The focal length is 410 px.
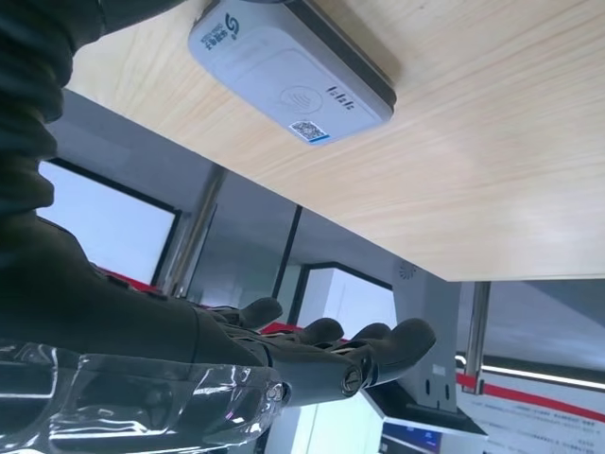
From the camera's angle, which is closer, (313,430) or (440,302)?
(440,302)

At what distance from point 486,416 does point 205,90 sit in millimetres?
7694

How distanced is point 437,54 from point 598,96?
0.11 meters

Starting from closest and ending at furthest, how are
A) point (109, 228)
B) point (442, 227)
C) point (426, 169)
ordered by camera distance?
point (426, 169) < point (442, 227) < point (109, 228)

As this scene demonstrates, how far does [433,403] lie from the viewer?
4.224ft

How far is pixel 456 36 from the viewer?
0.23 m

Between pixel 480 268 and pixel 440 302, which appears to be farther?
pixel 440 302

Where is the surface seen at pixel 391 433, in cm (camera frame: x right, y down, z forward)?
(162.0, 373.6, 718.1)

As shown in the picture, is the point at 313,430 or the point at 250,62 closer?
the point at 250,62

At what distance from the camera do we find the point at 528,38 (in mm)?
220

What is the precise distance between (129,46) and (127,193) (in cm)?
268.6

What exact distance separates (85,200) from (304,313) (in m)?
1.95

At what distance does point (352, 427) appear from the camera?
3432 mm

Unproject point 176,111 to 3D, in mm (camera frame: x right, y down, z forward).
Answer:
(-118, -109, 392)

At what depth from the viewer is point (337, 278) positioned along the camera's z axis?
3.52 meters

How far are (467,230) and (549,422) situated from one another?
7004mm

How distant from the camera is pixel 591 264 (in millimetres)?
475

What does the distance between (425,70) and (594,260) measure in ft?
1.19

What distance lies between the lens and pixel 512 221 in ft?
1.40

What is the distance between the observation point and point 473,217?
17.34 inches

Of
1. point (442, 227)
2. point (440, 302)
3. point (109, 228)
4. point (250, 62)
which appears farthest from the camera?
point (109, 228)

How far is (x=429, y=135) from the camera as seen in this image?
0.33m

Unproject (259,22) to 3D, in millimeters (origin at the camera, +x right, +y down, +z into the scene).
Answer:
(-23, -114, 228)
